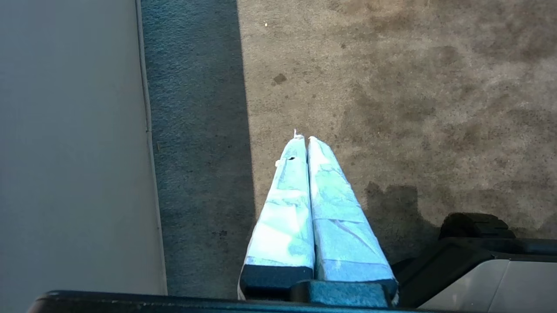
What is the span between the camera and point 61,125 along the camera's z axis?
0.754 ft

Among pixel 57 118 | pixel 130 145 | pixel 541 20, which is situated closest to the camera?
pixel 57 118

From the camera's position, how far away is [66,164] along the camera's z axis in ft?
0.761

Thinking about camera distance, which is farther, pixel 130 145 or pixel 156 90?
pixel 156 90

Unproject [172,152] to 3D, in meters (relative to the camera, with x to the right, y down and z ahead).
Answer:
(-0.213, -0.015, 0.564)

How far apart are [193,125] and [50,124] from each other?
1.134ft

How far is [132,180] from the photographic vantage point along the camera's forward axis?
0.338m

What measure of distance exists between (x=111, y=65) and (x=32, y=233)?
0.194 meters

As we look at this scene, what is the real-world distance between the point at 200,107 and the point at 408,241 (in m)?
0.493

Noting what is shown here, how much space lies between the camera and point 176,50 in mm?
558

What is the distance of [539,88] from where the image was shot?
0.539 meters

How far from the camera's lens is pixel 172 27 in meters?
0.557

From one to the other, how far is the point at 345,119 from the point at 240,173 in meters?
0.233

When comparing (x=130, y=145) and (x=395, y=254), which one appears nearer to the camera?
(x=130, y=145)

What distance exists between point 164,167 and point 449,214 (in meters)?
0.575

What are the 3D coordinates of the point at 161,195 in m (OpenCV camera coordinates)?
(-0.236, 0.070, 0.567)

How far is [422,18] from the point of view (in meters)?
0.541

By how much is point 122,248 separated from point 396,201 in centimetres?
47.5

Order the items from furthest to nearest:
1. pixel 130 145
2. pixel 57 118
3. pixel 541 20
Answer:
1. pixel 541 20
2. pixel 130 145
3. pixel 57 118

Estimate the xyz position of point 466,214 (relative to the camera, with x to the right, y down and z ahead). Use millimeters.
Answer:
(343, 98, 512)

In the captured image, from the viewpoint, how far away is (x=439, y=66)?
1.784ft

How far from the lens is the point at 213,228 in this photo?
56.8 cm

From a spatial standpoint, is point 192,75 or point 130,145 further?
point 192,75
